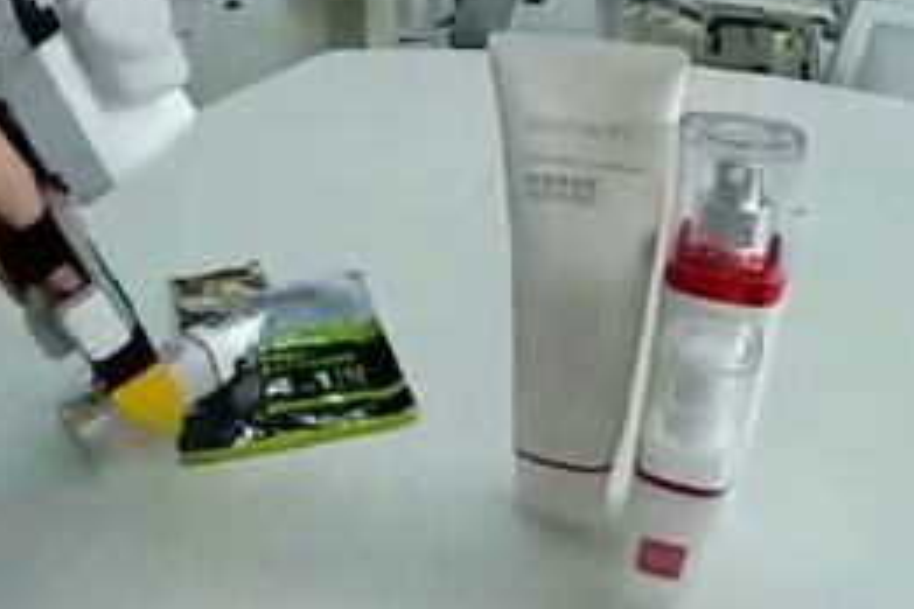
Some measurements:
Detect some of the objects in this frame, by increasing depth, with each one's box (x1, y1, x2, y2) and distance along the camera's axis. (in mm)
- white squeeze tube: [490, 35, 686, 525], 207 mm
- green black packet: [179, 273, 417, 466], 392 mm

